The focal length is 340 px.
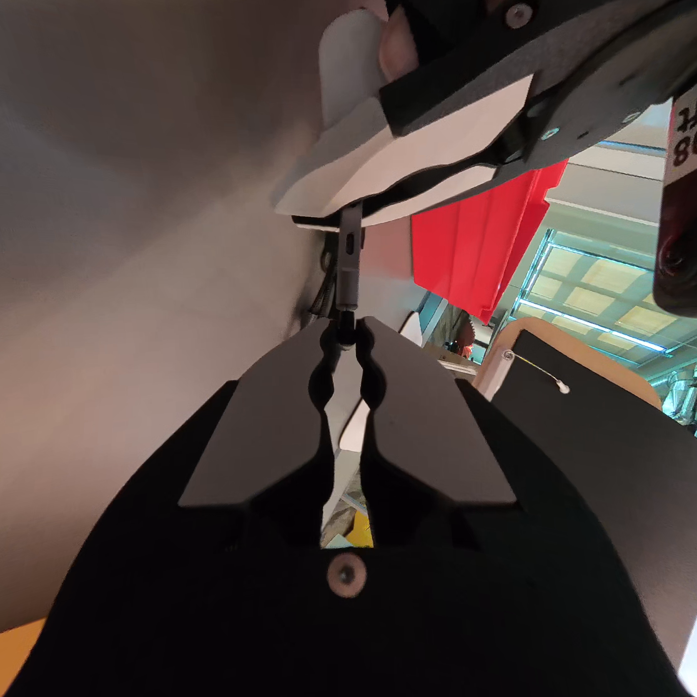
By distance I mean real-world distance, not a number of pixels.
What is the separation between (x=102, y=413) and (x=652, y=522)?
0.601 meters

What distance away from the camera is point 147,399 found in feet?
0.542

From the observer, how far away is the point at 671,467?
440 mm

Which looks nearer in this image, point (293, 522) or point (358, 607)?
point (358, 607)

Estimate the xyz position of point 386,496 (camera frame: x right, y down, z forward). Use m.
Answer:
(0.008, 0.031, 0.072)

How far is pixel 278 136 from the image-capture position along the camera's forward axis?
0.528 ft

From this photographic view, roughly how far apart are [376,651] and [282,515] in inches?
1.24

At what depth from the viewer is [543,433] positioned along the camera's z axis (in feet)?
1.370

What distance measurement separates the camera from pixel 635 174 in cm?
273.1

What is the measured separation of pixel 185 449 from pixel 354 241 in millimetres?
93

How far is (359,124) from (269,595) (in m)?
0.117

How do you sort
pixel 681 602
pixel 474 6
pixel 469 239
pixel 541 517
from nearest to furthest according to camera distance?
pixel 541 517 → pixel 474 6 → pixel 469 239 → pixel 681 602

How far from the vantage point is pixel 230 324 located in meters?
0.190

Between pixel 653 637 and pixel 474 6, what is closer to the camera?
pixel 653 637

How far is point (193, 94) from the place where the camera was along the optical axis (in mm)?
122

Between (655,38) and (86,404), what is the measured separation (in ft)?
0.730

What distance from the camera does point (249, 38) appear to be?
130 millimetres

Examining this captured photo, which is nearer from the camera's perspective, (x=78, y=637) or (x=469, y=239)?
(x=78, y=637)

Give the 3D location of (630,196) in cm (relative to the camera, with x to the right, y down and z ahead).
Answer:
(231.2, -125.4, 271.3)

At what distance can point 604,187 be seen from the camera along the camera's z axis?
2793 millimetres

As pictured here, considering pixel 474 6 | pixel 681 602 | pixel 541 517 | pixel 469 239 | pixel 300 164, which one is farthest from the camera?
pixel 681 602

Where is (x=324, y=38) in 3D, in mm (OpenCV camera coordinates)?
(-8, -105, 111)

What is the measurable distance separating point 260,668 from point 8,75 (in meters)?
0.139
